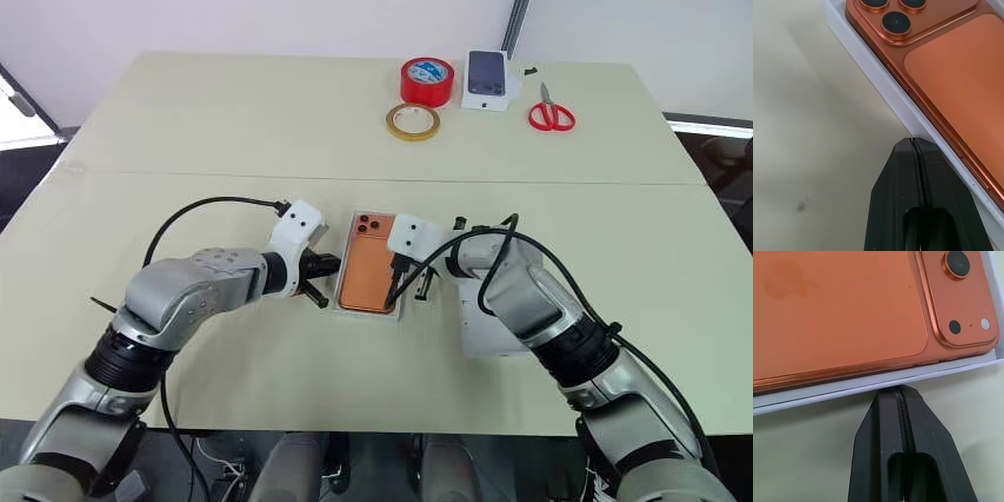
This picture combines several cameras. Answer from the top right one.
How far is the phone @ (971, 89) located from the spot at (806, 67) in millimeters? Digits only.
84
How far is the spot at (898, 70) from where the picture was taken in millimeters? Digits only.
90
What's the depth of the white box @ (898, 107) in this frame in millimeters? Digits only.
98
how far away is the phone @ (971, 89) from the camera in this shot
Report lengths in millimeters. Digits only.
91
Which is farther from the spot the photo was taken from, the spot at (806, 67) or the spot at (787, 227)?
spot at (806, 67)
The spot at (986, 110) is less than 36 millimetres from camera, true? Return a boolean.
False
